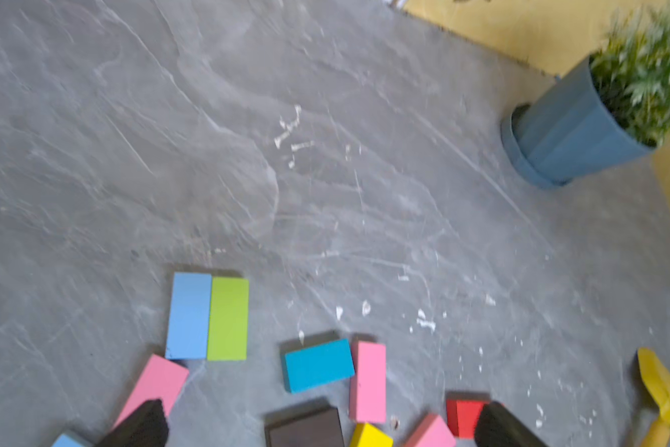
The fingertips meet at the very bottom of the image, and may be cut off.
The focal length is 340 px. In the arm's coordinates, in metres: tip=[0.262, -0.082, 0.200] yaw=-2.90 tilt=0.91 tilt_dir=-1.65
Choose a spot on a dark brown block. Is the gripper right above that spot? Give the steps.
Dark brown block: at (304, 438)
Going straight down, the gripper lands at: (222, 389)
Error right in the picture ≈ 0.064 m
Error up in the picture ≈ -0.033 m
Picture right, in the arm's axes = (cos(yaw), sin(yaw)) = (cos(-2.90), sin(-2.90)) = (-0.971, -0.239)
Picture up, in the arm's axes = (-sin(yaw), cos(yaw)) = (0.239, -0.971)
Move = error right * picture right + error up * picture up = 0.064 * (-0.971, -0.239) + (-0.033) * (0.239, -0.971) = (-0.070, 0.017) m
New position = tip + move = (0.262, -0.082) + (-0.070, 0.017) = (0.192, -0.065) m
Length of the move = sqrt((-0.070)^2 + 0.017^2) = 0.072 m
Lined up (within 0.02 m)? 0.072 >= 0.02, so no
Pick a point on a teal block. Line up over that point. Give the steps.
Teal block: at (318, 365)
Going straight down, the gripper lands at: (222, 389)
Error right in the picture ≈ 0.075 m
Error up in the picture ≈ 0.017 m
Picture right, in the arm's axes = (cos(yaw), sin(yaw)) = (cos(-2.90), sin(-2.90)) = (-0.971, -0.239)
Picture up, in the arm's axes = (-sin(yaw), cos(yaw)) = (0.239, -0.971)
Move = error right * picture right + error up * picture up = 0.075 * (-0.971, -0.239) + 0.017 * (0.239, -0.971) = (-0.069, -0.034) m
New position = tip + move = (0.262, -0.082) + (-0.069, -0.034) = (0.193, -0.116) m
Length of the move = sqrt((-0.069)^2 + (-0.034)^2) = 0.077 m
Lined up before moving (within 0.02 m)? 0.077 >= 0.02, so no
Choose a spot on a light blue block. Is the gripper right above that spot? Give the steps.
Light blue block: at (188, 336)
Going straight down, the gripper lands at: (222, 389)
Error right in the picture ≈ -0.030 m
Error up in the picture ≈ 0.035 m
Picture right, in the arm's axes = (cos(yaw), sin(yaw)) = (cos(-2.90), sin(-2.90)) = (-0.971, -0.239)
Picture up, in the arm's axes = (-sin(yaw), cos(yaw)) = (0.239, -0.971)
Move = error right * picture right + error up * picture up = -0.030 * (-0.971, -0.239) + 0.035 * (0.239, -0.971) = (0.037, -0.027) m
New position = tip + move = (0.262, -0.082) + (0.037, -0.027) = (0.299, -0.109) m
Length of the move = sqrt(0.037^2 + (-0.027)^2) = 0.046 m
Lined up (within 0.02 m)? 0.046 >= 0.02, so no
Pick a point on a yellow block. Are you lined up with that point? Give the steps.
Yellow block: at (371, 444)
Going straight down, the gripper lands at: (222, 389)
Error right in the picture ≈ 0.123 m
Error up in the picture ≈ -0.041 m
Picture right, in the arm's axes = (cos(yaw), sin(yaw)) = (cos(-2.90), sin(-2.90)) = (-0.971, -0.239)
Picture up, in the arm's axes = (-sin(yaw), cos(yaw)) = (0.239, -0.971)
Move = error right * picture right + error up * picture up = 0.123 * (-0.971, -0.239) + (-0.041) * (0.239, -0.971) = (-0.129, 0.010) m
New position = tip + move = (0.262, -0.082) + (-0.129, 0.010) = (0.133, -0.072) m
Length of the move = sqrt((-0.129)^2 + 0.010^2) = 0.129 m
Lined up (within 0.02 m)? 0.129 >= 0.02, so no
